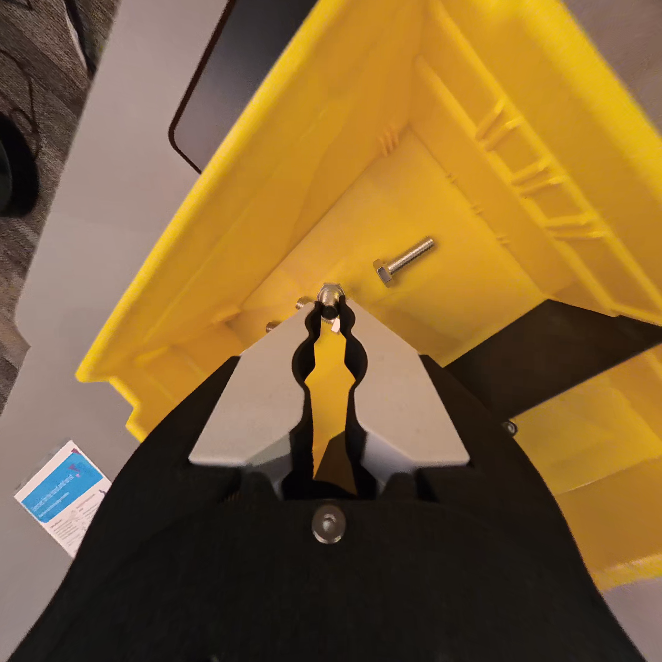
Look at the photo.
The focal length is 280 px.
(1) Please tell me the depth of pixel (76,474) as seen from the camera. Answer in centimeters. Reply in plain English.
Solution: Along the camera's viewing axis, pixel (76,474) is 37.7 cm out.
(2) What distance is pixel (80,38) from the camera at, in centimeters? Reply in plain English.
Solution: The range from the camera to pixel (80,38) is 82.5 cm.
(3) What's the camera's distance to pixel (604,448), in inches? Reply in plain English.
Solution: Pixel (604,448) is at a depth of 7.4 in.
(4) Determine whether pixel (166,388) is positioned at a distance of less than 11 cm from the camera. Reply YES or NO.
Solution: NO
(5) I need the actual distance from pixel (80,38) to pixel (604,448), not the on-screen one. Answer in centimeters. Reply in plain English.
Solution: Pixel (604,448) lies at a distance from pixel (80,38) of about 147.1 cm.
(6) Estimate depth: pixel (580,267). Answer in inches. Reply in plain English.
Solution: From the lens, pixel (580,267) is about 4.6 in away.
